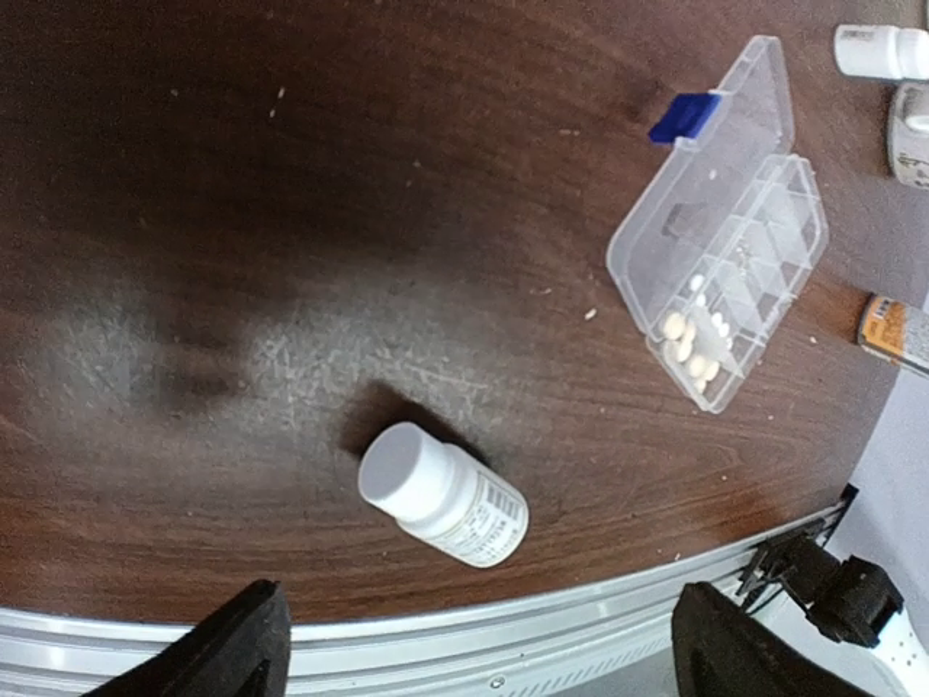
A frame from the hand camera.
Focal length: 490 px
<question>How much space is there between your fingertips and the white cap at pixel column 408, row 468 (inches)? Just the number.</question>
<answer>2.3</answer>
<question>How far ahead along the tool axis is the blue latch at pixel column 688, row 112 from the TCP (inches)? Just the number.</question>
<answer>4.2</answer>
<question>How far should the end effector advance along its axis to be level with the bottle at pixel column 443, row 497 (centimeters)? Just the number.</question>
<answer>5.3</answer>
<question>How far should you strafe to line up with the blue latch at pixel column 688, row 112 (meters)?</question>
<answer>right by 0.071</answer>
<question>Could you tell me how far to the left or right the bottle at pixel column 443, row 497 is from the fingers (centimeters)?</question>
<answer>left by 1.2</answer>
